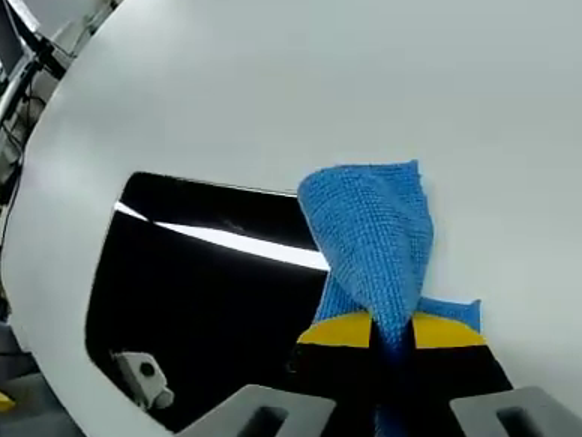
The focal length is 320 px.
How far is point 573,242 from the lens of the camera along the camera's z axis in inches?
3.96

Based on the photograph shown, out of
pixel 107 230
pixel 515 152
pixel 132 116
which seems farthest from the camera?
pixel 132 116

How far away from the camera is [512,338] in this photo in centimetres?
10.3

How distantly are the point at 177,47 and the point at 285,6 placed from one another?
12.8 cm

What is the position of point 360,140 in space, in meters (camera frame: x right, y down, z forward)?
(0.037, -0.042, 0.164)

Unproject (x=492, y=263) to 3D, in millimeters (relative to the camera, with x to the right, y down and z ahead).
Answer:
(86, 23, 117)

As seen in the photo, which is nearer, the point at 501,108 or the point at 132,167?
the point at 501,108

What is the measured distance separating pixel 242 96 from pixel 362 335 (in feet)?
0.602

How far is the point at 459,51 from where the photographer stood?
15.6cm

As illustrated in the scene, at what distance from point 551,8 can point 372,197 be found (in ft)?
0.712

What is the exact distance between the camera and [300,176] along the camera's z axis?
171 mm

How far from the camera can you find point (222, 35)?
0.262 m

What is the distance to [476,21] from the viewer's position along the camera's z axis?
158 mm

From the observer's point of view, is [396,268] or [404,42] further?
[404,42]

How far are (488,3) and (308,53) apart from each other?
0.472 feet

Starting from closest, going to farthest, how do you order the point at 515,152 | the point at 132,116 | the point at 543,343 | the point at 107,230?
the point at 543,343 → the point at 515,152 → the point at 107,230 → the point at 132,116

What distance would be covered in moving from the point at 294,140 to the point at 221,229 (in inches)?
2.62

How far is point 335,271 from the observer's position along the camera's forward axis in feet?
0.368

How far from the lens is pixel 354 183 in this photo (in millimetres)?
115

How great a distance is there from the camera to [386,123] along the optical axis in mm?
161

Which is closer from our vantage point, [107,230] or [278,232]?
[278,232]

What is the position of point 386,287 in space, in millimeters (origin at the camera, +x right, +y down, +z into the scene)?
(29, 22, 95)

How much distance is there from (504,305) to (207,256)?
152 millimetres
